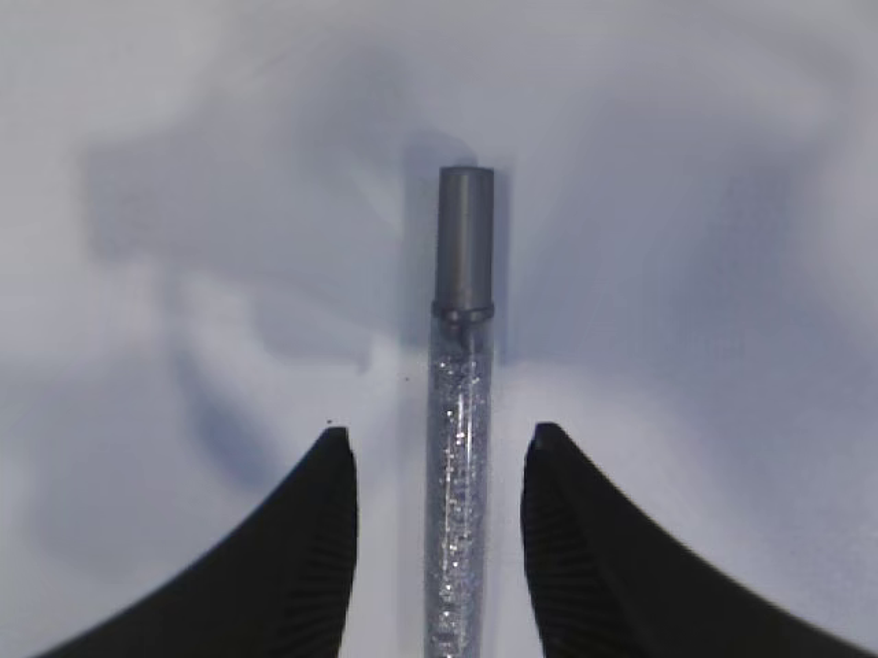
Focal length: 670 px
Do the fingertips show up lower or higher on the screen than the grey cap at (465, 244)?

lower

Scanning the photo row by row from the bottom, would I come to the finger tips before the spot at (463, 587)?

no

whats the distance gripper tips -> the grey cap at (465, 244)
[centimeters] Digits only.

4.4

